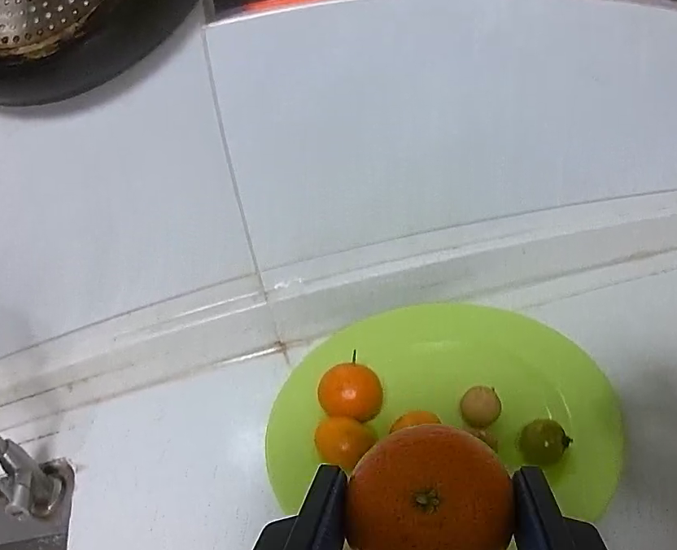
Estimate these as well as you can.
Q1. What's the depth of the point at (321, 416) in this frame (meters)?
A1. It's about 0.305 m away.

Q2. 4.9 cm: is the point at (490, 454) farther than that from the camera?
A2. Yes.

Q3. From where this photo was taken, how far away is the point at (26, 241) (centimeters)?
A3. Close to 31.5 cm.

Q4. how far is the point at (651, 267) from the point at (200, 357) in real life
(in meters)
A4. My estimate is 0.408 m.

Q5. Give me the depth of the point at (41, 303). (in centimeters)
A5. Around 34.2 cm.

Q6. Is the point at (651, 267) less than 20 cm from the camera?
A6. No.

